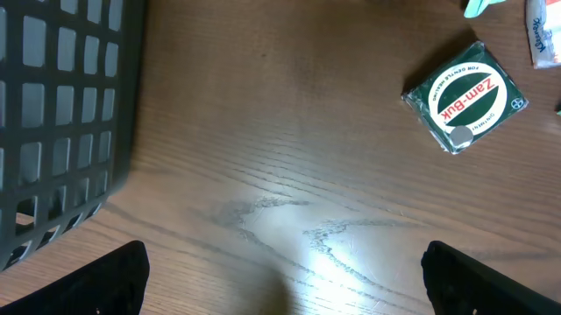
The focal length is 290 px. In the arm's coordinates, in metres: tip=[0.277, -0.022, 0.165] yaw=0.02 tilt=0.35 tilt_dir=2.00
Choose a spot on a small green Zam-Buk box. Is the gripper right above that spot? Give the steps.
Small green Zam-Buk box: pixel (468, 97)
Spot straight below the gripper: (308, 168)
Gap right in the image ≈ 0.121 m
Gap up in the image ≈ 0.064 m
Image right, in the arm's axes = (cos(yaw), sin(yaw)) = (cos(0.02), sin(0.02)) = (1.000, 0.020)
Image up, in the arm's axes = (-sin(yaw), cos(yaw)) = (-0.020, 1.000)
Move = gap right × image right + gap up × image up = 0.121 × (1.000, 0.020) + 0.064 × (-0.020, 1.000) = (0.120, 0.066) m
New position = tip + move = (0.277, -0.022) + (0.120, 0.066) = (0.397, 0.044) m
Length of the move = √(0.120² + 0.066²) = 0.137 m
Lined up (within 0.02 m)? 0.137 ≥ 0.02, so no
